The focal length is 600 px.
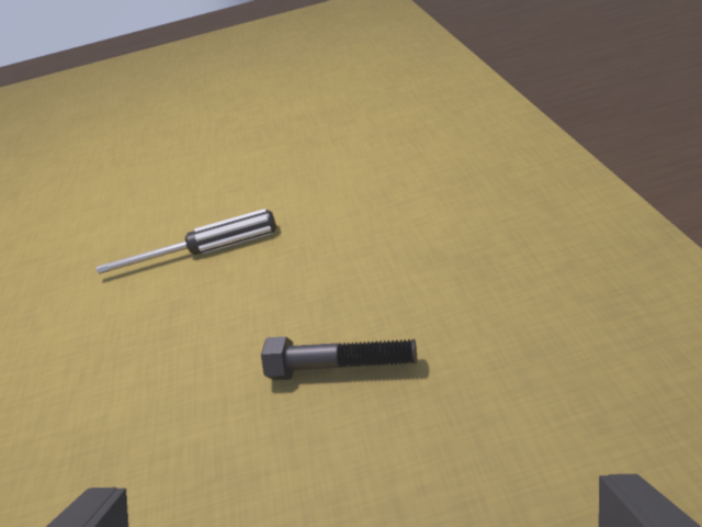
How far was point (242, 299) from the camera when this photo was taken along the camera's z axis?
46.4 cm

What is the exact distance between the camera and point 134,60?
1016 mm

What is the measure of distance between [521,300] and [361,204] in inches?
7.25

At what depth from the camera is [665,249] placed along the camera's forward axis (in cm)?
41.3

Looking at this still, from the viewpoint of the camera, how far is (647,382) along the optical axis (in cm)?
33.4

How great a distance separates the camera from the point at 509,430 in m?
0.33

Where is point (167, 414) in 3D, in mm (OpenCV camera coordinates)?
(-117, 96, 388)

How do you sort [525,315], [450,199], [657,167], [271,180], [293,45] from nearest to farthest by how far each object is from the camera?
1. [525,315]
2. [450,199]
3. [271,180]
4. [293,45]
5. [657,167]

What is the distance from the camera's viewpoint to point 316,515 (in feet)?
1.03

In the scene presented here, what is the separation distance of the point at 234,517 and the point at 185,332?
16.3cm

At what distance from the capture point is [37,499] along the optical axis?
1.170ft

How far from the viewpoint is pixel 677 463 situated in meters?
0.29

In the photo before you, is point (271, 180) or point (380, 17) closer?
point (271, 180)

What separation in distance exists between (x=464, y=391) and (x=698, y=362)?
0.431 ft

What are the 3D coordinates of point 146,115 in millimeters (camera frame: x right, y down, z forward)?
(-272, -196, 807)

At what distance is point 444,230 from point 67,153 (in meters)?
0.52
